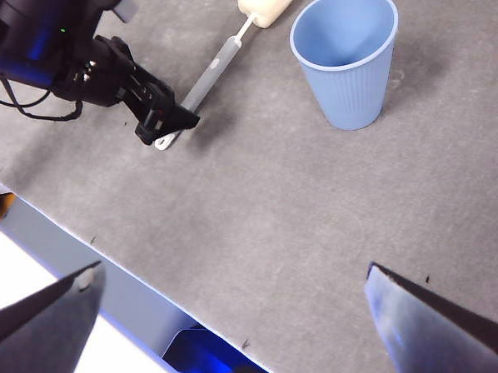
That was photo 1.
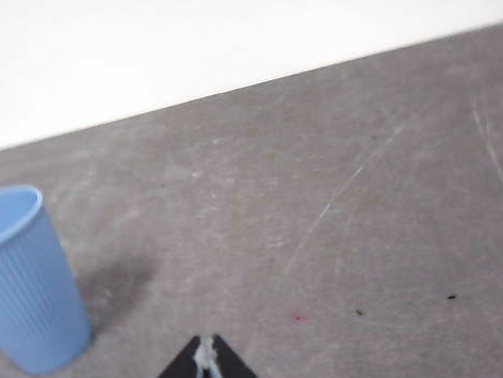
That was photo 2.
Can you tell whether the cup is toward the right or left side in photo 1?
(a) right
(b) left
(a) right
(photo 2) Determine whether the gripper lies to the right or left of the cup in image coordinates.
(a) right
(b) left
(a) right
